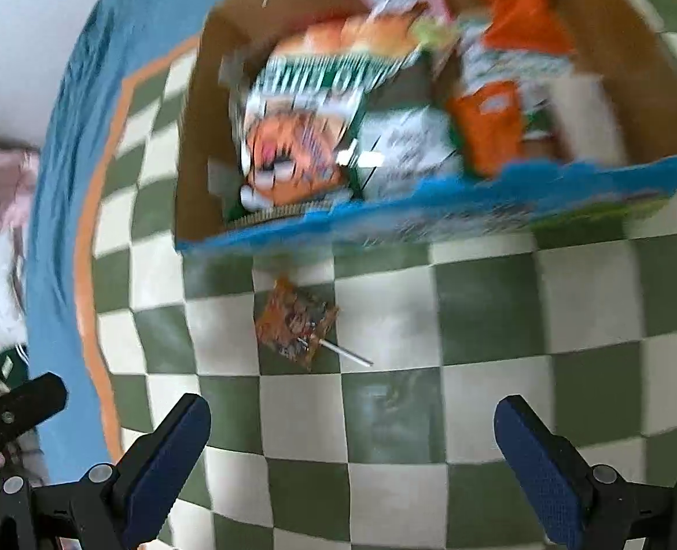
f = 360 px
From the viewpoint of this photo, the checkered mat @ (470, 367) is 24 cm away.
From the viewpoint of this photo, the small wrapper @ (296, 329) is 29 cm away.
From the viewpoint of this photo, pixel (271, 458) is 28 cm away.
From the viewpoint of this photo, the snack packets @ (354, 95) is 22 cm away.
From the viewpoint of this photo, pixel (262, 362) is 30 cm away.
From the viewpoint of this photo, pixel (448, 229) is 23 cm away.
